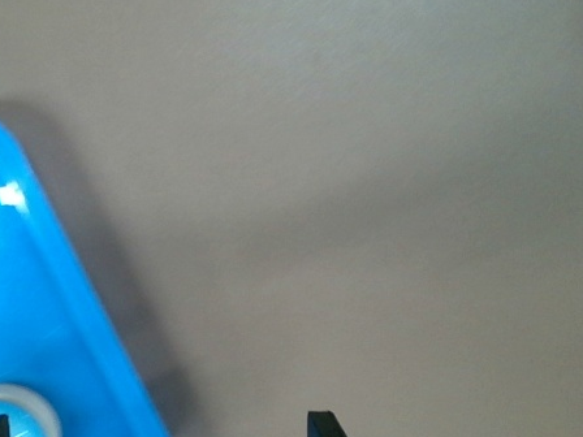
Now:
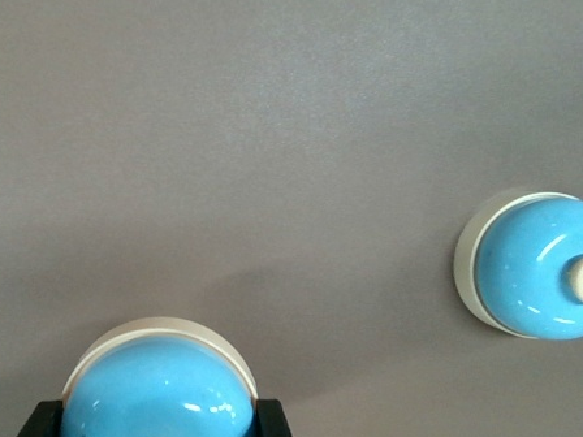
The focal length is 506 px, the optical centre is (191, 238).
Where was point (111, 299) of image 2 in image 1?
[326, 75]
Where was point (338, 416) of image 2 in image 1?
[533, 147]
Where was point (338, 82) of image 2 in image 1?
out of view
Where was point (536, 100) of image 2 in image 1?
out of view
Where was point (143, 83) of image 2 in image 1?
out of view
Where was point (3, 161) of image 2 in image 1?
out of view
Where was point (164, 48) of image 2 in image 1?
out of view
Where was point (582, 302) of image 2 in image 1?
out of view
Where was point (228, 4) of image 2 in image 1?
out of view
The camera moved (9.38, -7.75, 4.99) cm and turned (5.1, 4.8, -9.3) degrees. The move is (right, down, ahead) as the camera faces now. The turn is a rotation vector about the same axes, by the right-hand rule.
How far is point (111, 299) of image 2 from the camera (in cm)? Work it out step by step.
In image 1: (326, 75)
Lens distortion: small
Corrected for the turn = (326, 75) rotated by (-5.1, -4.8, 9.3) degrees = (299, 145)
Disparity in x = 299 - 111 = 188 px
Pixels from centre = 299 - 191 = 108 px
Depth = (focal length * move right - pixels from centre * move ahead) / disparity = (506 * 9.38 - 108 * 4.99) / 188 = (4746.28 - 538.92) / 188 = 4207.36 / 188 = 22.4 cm
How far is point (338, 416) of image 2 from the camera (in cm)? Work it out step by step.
In image 1: (533, 147)
Lens distortion: small
Corrected for the turn = (533, 147) rotated by (-5.1, -4.8, 9.3) degrees = (478, 246)
Disparity in y = 246 - 416 = -170 px
Pixels from centre = 246 - 238 = 8 px
Depth = (focal length * move down - pixels from centre * move ahead) / disparity = (506 * (-7.75) - 8 * 4.99) / (-170) = (-3921.5 - 39.92) / (-170) = -3961.42 / (-170) = 23.3 cm
